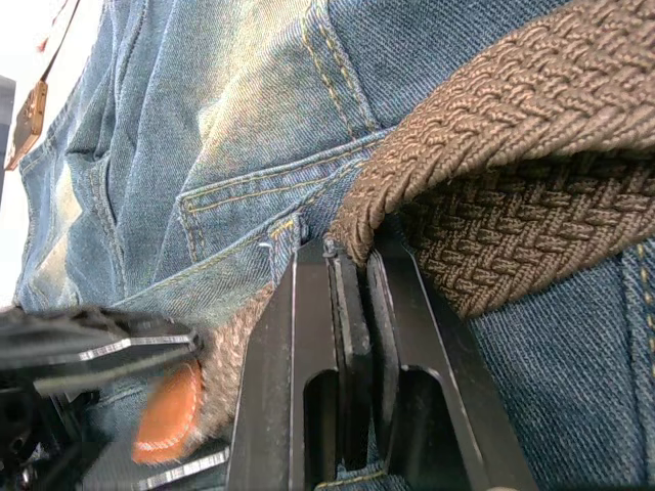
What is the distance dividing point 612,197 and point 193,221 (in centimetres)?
12.5

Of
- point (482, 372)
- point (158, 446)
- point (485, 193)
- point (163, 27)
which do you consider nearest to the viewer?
point (482, 372)

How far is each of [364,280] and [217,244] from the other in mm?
80

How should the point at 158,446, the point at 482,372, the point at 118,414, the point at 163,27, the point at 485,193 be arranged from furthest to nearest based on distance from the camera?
the point at 163,27, the point at 118,414, the point at 158,446, the point at 485,193, the point at 482,372

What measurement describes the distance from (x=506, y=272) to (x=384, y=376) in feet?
0.112

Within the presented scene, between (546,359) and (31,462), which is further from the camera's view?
(31,462)

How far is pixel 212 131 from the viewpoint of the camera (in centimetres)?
14.6

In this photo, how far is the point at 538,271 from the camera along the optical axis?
0.247ft

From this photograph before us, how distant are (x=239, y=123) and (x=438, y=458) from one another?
0.113m

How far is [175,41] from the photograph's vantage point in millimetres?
198

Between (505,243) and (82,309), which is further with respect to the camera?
(82,309)

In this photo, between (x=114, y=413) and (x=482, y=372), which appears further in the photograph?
(x=114, y=413)

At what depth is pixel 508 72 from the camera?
0.068 meters

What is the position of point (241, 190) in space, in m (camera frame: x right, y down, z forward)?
(-0.029, -0.018, 0.135)

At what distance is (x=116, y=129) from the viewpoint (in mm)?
243

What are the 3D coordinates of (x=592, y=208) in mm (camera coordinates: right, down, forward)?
(46, -6, 70)

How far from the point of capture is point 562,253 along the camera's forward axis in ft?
0.239

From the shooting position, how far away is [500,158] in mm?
65

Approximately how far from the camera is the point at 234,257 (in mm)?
134

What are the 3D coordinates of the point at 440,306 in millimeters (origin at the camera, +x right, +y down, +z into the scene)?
(19, 11, 68)

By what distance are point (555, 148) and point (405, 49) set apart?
51 mm

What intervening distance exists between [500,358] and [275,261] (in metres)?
0.063

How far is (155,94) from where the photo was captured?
0.657 feet
